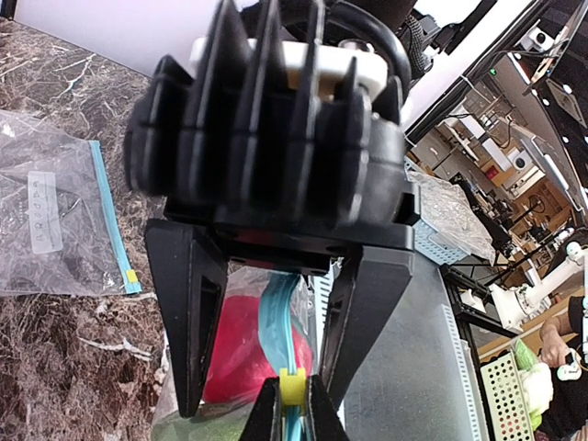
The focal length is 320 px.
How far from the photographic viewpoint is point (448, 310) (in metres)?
0.639

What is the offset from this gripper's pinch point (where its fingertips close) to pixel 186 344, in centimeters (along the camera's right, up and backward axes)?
(-3.8, 1.0, -1.1)

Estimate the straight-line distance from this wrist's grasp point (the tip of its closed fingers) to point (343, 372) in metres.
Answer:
0.021

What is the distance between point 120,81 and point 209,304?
514 millimetres

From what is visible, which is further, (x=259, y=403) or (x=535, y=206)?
(x=535, y=206)

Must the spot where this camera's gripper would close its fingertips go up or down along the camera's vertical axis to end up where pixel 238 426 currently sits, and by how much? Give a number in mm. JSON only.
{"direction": "down", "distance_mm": 33}

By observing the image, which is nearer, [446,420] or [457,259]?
[446,420]

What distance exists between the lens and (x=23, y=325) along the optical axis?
7.88 inches

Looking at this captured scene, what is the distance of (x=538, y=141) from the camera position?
424 millimetres

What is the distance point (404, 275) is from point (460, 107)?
0.691 m

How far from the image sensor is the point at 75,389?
0.200 m

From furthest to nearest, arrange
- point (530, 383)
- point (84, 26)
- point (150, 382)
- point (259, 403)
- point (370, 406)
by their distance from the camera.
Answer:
point (84, 26), point (530, 383), point (370, 406), point (150, 382), point (259, 403)

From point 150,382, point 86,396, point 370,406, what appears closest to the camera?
point 86,396

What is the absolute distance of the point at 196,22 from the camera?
20.38 inches

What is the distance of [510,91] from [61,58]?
505.9 centimetres

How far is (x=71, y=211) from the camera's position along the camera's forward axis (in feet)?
0.961

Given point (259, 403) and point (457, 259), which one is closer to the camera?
point (259, 403)

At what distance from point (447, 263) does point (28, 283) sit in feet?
2.675

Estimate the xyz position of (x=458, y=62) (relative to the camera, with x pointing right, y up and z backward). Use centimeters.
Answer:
(38.3, 35.4, -56.5)

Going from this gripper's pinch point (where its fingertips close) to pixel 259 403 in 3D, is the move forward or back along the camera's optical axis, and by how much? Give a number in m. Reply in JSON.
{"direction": "back", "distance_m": 0.019}

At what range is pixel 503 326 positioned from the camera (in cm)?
73.0

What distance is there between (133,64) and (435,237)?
2.503ft

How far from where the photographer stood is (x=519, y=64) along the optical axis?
344.8 centimetres

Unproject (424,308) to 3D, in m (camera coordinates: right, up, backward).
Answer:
(0.281, -0.175, -0.581)

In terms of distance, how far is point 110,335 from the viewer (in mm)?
249

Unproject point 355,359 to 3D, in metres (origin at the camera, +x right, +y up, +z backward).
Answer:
(0.025, -0.049, -0.104)

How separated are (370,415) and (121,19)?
827 millimetres
